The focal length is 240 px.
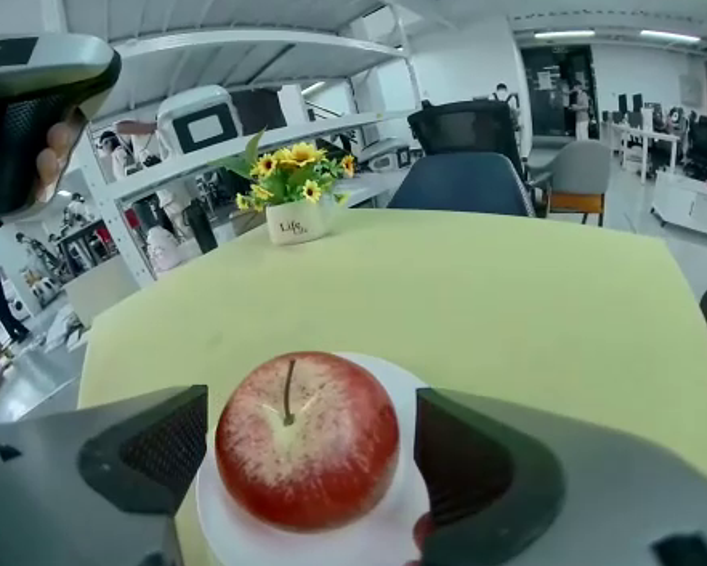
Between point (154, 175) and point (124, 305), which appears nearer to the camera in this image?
point (124, 305)

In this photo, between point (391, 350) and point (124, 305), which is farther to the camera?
point (124, 305)

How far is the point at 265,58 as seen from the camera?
2.945 ft

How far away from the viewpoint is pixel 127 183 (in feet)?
1.622

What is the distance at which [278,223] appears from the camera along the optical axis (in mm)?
421

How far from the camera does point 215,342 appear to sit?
0.789ft

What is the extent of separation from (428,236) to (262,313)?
0.263m

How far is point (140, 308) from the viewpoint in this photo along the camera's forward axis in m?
0.344

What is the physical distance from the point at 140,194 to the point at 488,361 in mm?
1170

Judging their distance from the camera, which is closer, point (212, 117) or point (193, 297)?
point (193, 297)

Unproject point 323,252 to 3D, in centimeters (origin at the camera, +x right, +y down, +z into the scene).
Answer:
(-4.8, -4.9, 38.4)

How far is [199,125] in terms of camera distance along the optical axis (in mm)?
681

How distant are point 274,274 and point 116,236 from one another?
61.8cm

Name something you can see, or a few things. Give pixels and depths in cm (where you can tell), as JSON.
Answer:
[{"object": "white plate", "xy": [265, 565]}, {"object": "desk", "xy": [504, 303], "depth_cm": 22.1}]

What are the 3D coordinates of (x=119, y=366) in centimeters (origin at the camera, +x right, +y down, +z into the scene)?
(-29.8, 11.6, 21.7)

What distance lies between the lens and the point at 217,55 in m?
0.657

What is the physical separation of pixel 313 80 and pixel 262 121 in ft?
1.730

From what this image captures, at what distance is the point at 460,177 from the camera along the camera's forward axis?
64.0 centimetres
